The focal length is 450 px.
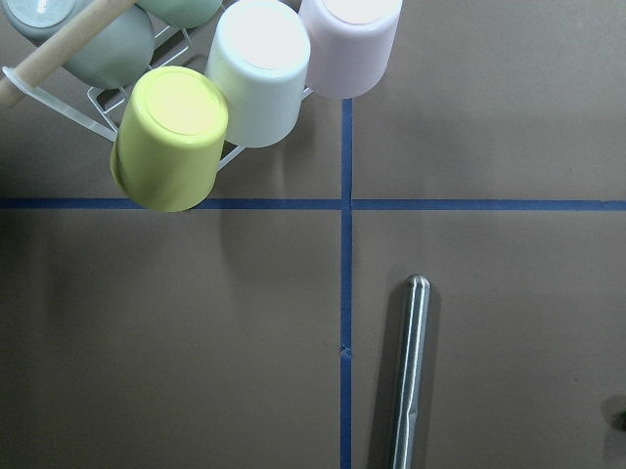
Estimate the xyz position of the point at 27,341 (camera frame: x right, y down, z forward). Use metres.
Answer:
(-0.262, 0.096, 0.416)

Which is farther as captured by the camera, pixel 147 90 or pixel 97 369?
pixel 97 369

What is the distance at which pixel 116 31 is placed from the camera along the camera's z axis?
311 millimetres

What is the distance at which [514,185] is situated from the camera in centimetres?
41.6

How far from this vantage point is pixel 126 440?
0.41m

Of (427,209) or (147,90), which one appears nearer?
(147,90)

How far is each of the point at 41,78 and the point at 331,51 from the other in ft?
0.56

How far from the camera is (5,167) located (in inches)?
16.65

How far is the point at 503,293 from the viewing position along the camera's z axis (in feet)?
1.35

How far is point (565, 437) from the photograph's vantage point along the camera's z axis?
406 millimetres

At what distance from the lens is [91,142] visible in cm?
42.3

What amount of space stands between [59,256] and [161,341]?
4.86 inches

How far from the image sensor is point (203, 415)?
411 millimetres

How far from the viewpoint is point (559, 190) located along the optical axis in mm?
416

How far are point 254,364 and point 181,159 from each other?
214 millimetres

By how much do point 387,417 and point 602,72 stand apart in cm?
37.4

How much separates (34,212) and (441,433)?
42.3 centimetres

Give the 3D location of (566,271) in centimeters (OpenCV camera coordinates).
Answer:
(23.0, 3.1, 41.2)

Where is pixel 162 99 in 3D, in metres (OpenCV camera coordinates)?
(-0.088, -0.080, 0.265)

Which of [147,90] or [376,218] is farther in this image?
[376,218]

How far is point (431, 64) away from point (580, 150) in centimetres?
15.8
